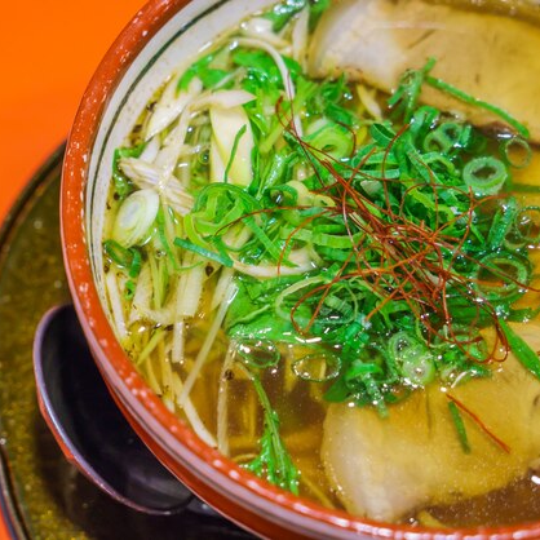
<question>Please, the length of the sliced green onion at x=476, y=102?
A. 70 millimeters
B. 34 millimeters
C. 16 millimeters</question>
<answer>B</answer>
